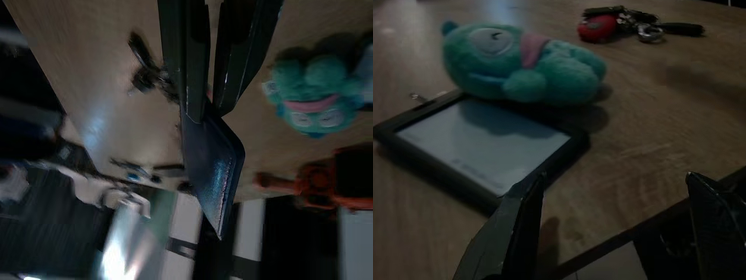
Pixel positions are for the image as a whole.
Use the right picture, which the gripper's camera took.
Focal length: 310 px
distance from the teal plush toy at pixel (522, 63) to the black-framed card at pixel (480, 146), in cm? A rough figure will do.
about 5 cm

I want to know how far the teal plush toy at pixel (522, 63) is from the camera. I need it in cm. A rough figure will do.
about 18 cm

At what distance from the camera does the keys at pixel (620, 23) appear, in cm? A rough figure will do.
about 33 cm

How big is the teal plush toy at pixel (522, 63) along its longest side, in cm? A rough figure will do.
about 10 cm

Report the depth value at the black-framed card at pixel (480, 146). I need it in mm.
about 159 mm

